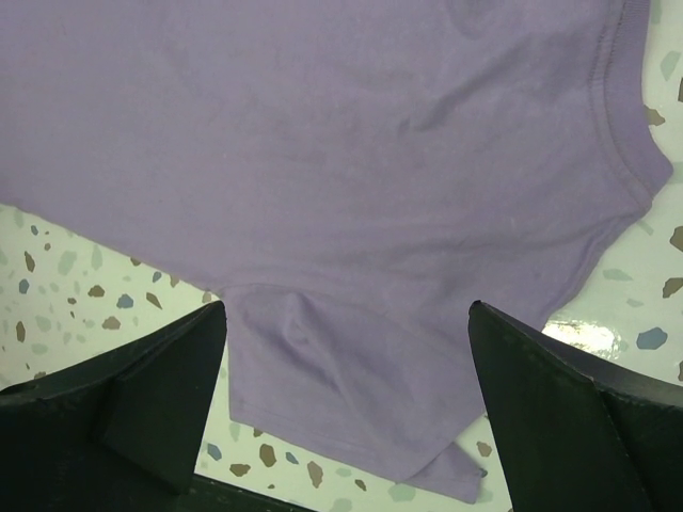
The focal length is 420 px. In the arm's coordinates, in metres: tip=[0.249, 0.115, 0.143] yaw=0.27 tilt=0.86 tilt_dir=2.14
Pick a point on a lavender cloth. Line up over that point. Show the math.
Lavender cloth: pixel (354, 168)
Going straight down, the gripper lands at: (413, 277)
Error right in the image ≈ -0.039 m
Error up in the image ≈ 0.072 m
Image right, in the arm's axes = (cos(yaw), sin(yaw)) = (cos(0.27), sin(0.27)) = (0.964, 0.267)
Image up, in the arm's axes = (-sin(yaw), cos(yaw)) = (-0.267, 0.964)
Move = error right × image right + error up × image up = -0.039 × (0.964, 0.267) + 0.072 × (-0.267, 0.964) = (-0.057, 0.059) m
New position = tip + move = (0.249, 0.115) + (-0.057, 0.059) = (0.192, 0.174) m
Distance to move = √((-0.057)² + 0.059²) = 0.082 m
Lined up to begin with (within 0.02 m)? 0.082 ≥ 0.02, so no
